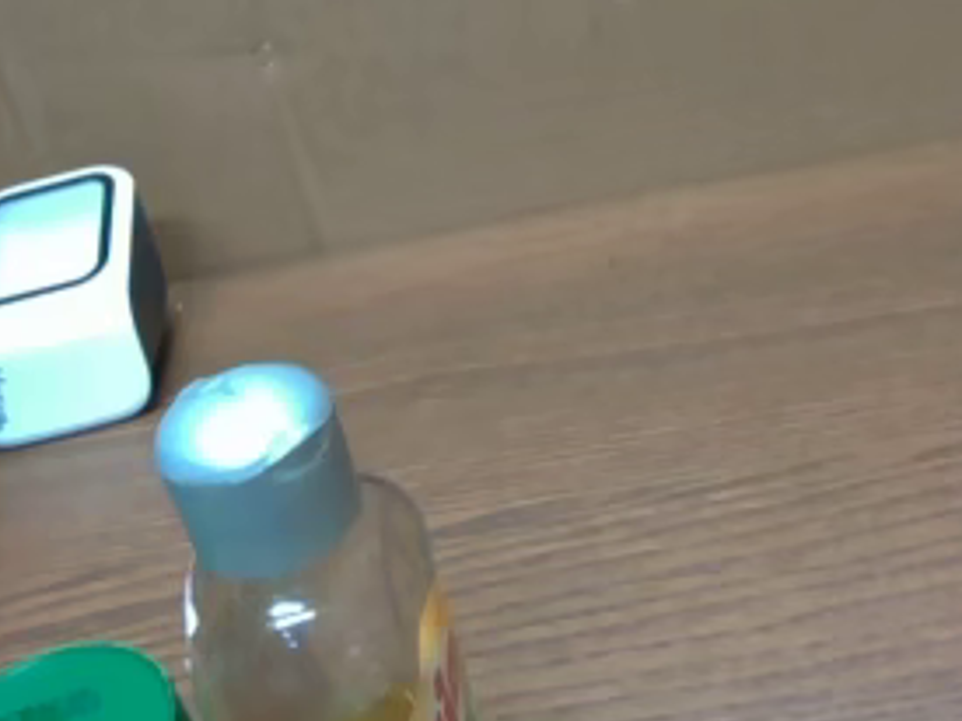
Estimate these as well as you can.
**distance from camera to the yellow bottle in millimeters? Leave out the unit.**
193

**distance from camera to the silver cap in millimeters? Leave out the unit.**
183

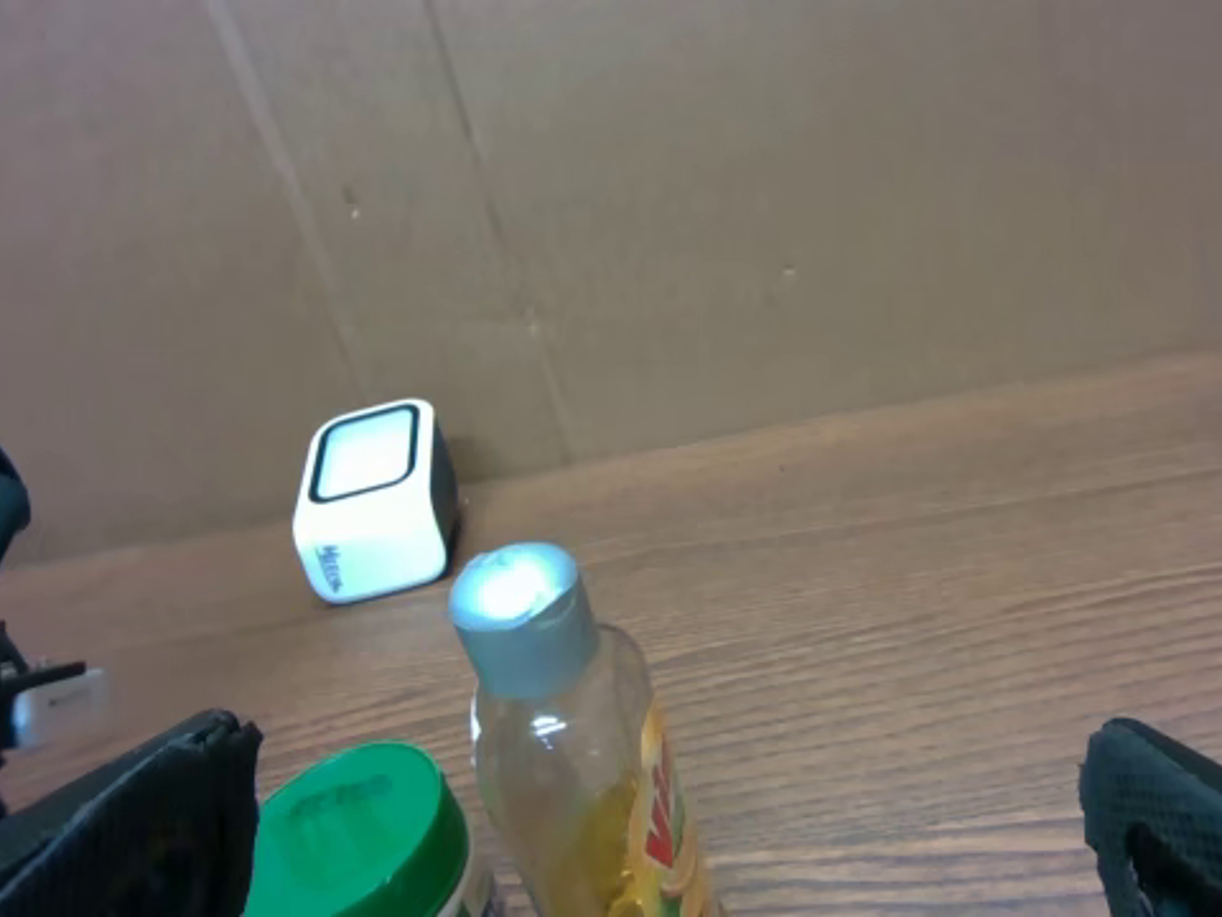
**distance from camera to the silver cap in millimeters? Leave out the unit.**
183

**distance from camera to the yellow bottle in millimeters? Leave out the unit.**
193

